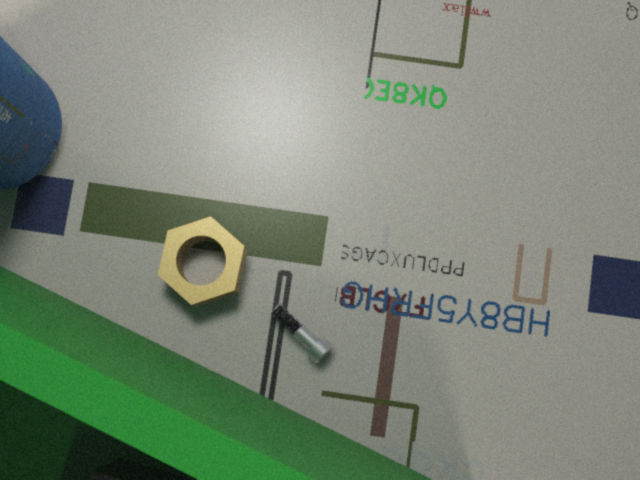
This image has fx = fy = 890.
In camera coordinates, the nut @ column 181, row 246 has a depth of 0.441 metres.
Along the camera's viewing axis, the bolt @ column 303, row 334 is 0.443 metres out.
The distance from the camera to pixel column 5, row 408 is 0.446 metres.
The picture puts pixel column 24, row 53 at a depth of 0.474 metres.
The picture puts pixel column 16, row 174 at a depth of 0.441 metres.
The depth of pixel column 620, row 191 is 0.463 metres.
